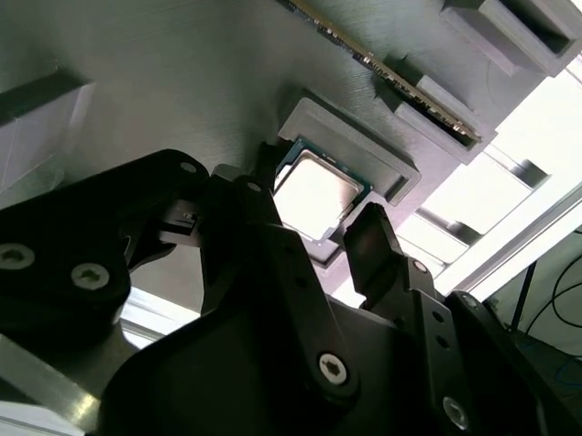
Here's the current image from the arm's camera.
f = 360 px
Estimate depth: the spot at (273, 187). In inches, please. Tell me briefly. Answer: Depth: 5.6 inches.
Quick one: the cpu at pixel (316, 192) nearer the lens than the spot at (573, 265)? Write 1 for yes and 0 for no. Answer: 1
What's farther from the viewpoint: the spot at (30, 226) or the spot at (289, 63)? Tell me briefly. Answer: The spot at (289, 63) is the more distant one.
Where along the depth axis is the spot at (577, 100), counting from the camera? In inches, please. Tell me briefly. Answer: I'd say 5.8 inches.
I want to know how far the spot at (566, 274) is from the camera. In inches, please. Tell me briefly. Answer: About 44.9 inches from the camera.
